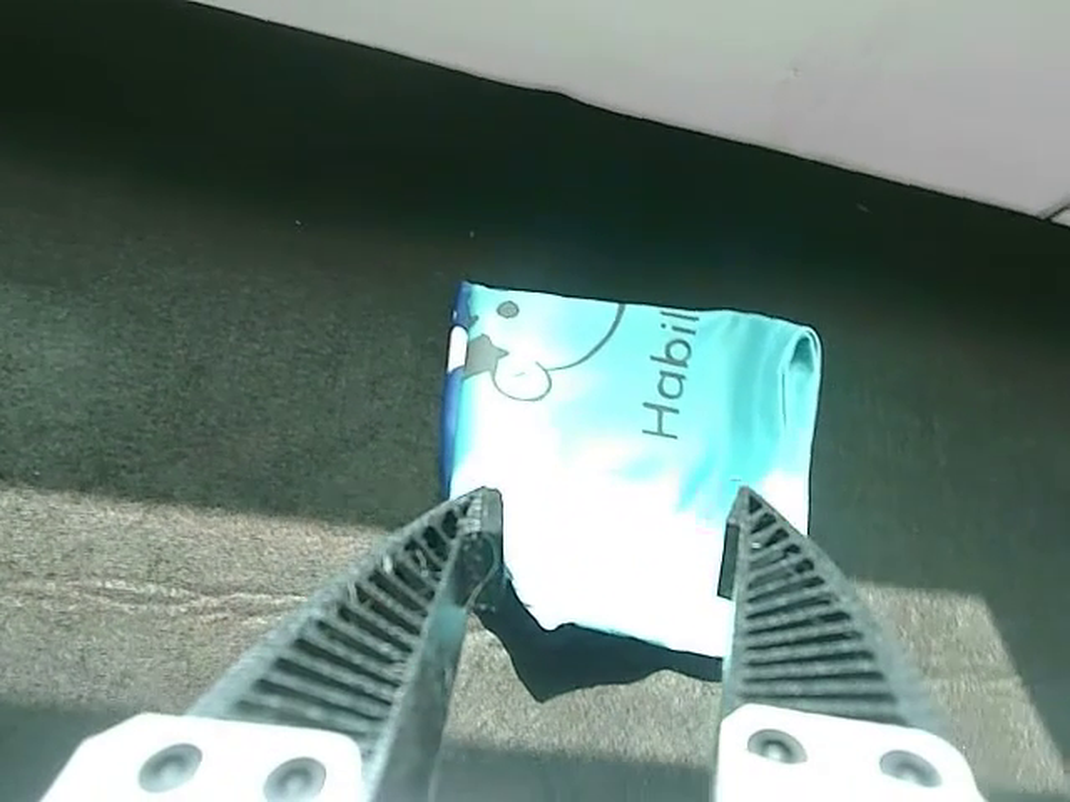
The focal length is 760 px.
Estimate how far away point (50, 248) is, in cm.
36.3
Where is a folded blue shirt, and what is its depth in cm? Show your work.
Location: (646, 441)
Endpoints: (607, 684), (638, 305)
Apparent size = sqrt((638 - 607)**2 + (684 - 305)**2) = 380 px
Physical size ~ 18.0 cm
Depth = focal length * physical size / apparent size = 760 * 18.0 / 380 = 36.0 cm
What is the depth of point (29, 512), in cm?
32.1
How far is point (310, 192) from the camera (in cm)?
40.2
